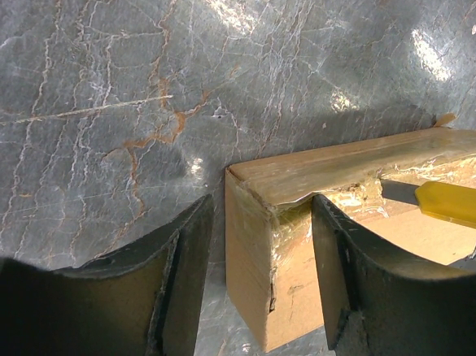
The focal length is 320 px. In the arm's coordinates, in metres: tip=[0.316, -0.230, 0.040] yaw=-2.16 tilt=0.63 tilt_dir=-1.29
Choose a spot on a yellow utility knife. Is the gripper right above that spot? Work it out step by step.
Yellow utility knife: pixel (470, 207)
Going straight down, the gripper lands at: (261, 201)
Gap right in the picture ≈ 0.062 m
Gap up in the picture ≈ 0.011 m
Picture right, in the arm's axes = (cos(yaw), sin(yaw)) = (cos(-2.16), sin(-2.16)) = (-0.556, -0.831)
Picture up, in the arm's axes = (-sin(yaw), cos(yaw)) = (0.831, -0.556)
Move = gap right * picture right + gap up * picture up = 0.062 * (-0.556, -0.831) + 0.011 * (0.831, -0.556) = (-0.025, -0.058) m
Goal = tip + move = (0.316, -0.230) + (-0.025, -0.058) = (0.291, -0.288) m
Distance to move = sqrt((-0.025)^2 + (-0.058)^2) = 0.063 m
Lined up (within 0.02 m)? 0.063 >= 0.02, so no
